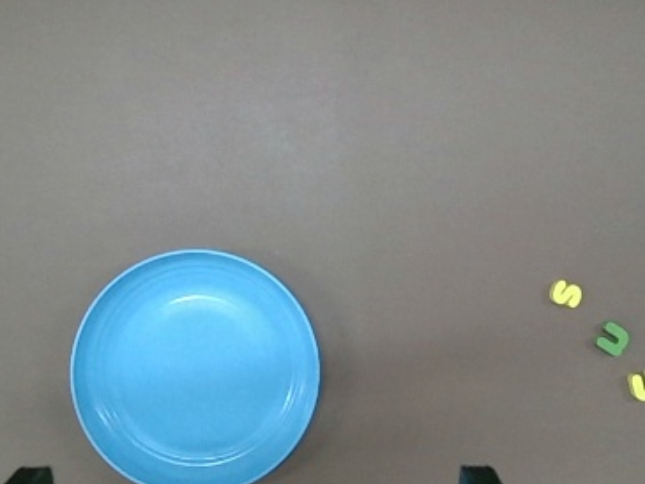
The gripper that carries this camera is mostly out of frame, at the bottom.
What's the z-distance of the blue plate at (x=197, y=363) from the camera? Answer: Roughly 56.6 centimetres.
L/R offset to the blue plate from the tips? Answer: 7.7 centimetres left.
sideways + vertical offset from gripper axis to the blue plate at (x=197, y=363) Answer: 7.7 centimetres left; 8.9 centimetres down.
